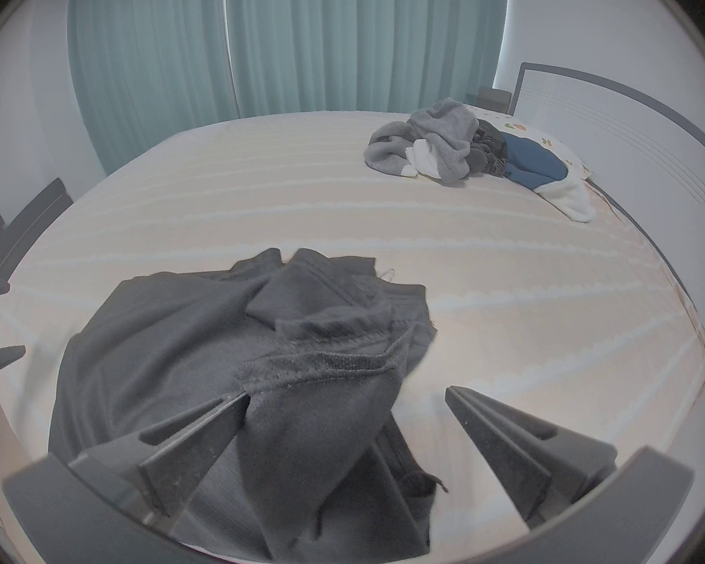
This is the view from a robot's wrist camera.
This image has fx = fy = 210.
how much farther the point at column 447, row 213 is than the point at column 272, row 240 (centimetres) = 4.7
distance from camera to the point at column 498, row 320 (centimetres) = 16.0
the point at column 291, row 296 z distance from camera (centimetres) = 12.6
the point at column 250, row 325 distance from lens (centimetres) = 12.1
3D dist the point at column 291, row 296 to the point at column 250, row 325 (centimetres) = 3.2
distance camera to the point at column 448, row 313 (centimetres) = 16.4
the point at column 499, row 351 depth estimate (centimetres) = 14.3
